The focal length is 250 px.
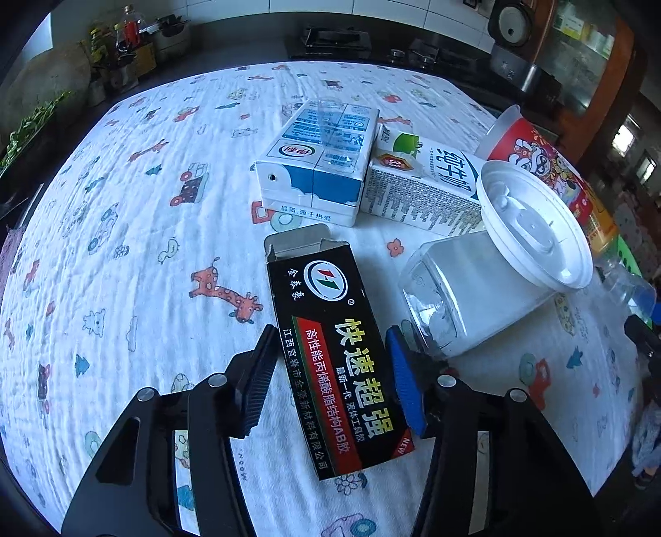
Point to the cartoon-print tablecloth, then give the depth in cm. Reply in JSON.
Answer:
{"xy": [136, 231], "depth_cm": 15.3}

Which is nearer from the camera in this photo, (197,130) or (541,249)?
(541,249)

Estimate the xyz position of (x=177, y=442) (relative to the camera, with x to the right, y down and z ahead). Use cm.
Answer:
(-8.0, 9.1, 9.0)

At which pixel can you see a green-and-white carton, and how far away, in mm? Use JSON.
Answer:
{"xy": [426, 186], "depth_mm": 143}

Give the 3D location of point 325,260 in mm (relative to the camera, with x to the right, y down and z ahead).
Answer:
(-4, -3, 126)

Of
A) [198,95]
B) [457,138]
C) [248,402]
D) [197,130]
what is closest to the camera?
[248,402]

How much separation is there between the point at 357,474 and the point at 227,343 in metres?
0.10

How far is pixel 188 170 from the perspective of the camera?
0.19 meters

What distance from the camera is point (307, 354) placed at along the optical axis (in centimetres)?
10.3

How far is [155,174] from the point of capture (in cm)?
18.7

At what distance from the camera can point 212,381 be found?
0.07 m

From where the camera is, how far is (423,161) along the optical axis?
0.529 ft

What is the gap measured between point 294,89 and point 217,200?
23.7 centimetres

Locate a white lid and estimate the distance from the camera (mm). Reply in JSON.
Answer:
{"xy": [533, 231], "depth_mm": 114}

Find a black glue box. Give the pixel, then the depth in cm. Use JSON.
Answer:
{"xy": [331, 331], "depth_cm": 10.9}

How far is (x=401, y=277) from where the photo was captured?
0.15m

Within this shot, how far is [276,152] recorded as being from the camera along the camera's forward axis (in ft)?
0.46

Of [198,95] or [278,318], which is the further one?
[198,95]

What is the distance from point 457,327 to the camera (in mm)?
103

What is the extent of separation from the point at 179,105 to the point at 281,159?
0.30 m

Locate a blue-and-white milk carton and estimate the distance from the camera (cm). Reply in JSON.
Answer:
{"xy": [318, 165], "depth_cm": 13.6}

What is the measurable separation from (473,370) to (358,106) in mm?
212
